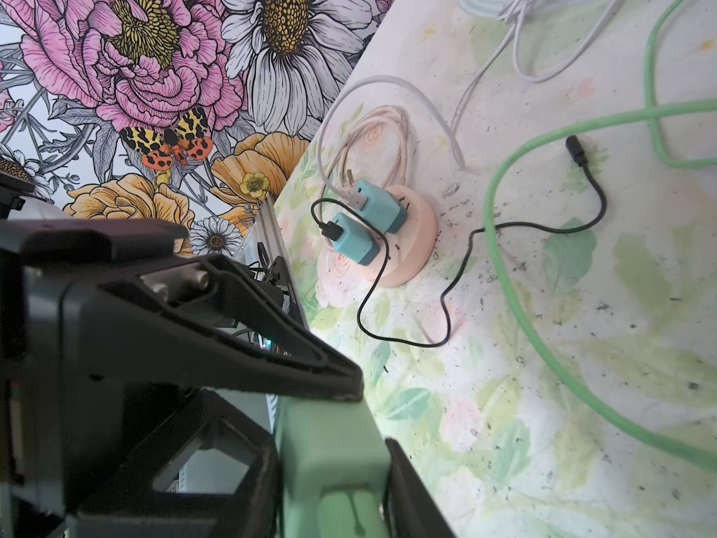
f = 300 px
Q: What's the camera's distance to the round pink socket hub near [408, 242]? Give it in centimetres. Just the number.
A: 29.7
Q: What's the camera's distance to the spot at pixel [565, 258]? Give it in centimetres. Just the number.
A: 22.8
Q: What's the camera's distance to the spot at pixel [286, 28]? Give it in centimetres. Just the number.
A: 53.4
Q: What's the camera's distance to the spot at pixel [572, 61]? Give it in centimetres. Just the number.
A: 27.1
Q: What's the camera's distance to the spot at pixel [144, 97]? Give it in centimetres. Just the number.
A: 51.0
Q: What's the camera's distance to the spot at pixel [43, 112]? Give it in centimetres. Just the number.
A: 46.9
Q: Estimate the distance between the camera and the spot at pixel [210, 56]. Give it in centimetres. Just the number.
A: 51.4
